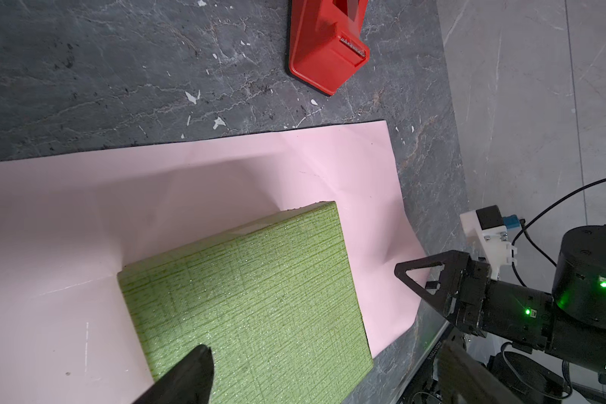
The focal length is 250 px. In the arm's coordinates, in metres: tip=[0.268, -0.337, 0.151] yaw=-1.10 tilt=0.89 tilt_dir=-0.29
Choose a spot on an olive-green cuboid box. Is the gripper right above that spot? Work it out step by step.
Olive-green cuboid box: at (252, 292)
Going straight down, the gripper lands at: (250, 327)
Offset right in the image ≈ 0.001 m
Offset up in the image ≈ 0.017 m
Image right, in the arm's axes = (cos(yaw), sin(yaw)) = (cos(-1.10), sin(-1.10)) = (0.454, -0.891)
Image up, in the arm's axes = (-sin(yaw), cos(yaw)) = (0.891, 0.454)
Move = offset right * image right + offset up * image up = 0.001 * (0.454, -0.891) + 0.017 * (0.891, 0.454) = (0.016, 0.007) m
Target = tip + move = (0.268, -0.337) + (0.016, 0.007) = (0.284, -0.330) m
Distance to move = sqrt(0.016^2 + 0.007^2) = 0.017 m
Lined up (within 0.02 m)? 0.017 < 0.02, so yes
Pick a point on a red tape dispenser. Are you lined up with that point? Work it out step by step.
Red tape dispenser: at (328, 51)
Going straight down, the gripper lands at: (250, 327)
Offset right in the image ≈ 0.073 m
Offset up in the image ≈ 0.204 m
Image right, in the arm's axes = (cos(yaw), sin(yaw)) = (cos(-1.10), sin(-1.10)) = (0.454, -0.891)
Image up, in the arm's axes = (-sin(yaw), cos(yaw)) = (0.891, 0.454)
Move = offset right * image right + offset up * image up = 0.073 * (0.454, -0.891) + 0.204 * (0.891, 0.454) = (0.215, 0.028) m
Target = tip + move = (0.268, -0.337) + (0.215, 0.028) = (0.483, -0.309) m
Distance to move = sqrt(0.215^2 + 0.028^2) = 0.217 m
Lined up (within 0.02 m)? 0.217 >= 0.02, so no
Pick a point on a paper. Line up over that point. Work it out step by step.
Paper: at (66, 216)
Going straight down, the gripper lands at: (250, 327)
Offset right in the image ≈ -0.083 m
Offset up in the image ≈ 0.057 m
Image right, in the arm's axes = (cos(yaw), sin(yaw)) = (cos(-1.10), sin(-1.10)) = (0.454, -0.891)
Image up, in the arm's axes = (-sin(yaw), cos(yaw)) = (0.891, 0.454)
Move = offset right * image right + offset up * image up = -0.083 * (0.454, -0.891) + 0.057 * (0.891, 0.454) = (0.013, 0.100) m
Target = tip + move = (0.268, -0.337) + (0.013, 0.100) = (0.281, -0.237) m
Distance to move = sqrt(0.013^2 + 0.100^2) = 0.101 m
Lined up to begin with (within 0.02 m)? 0.101 >= 0.02, so no
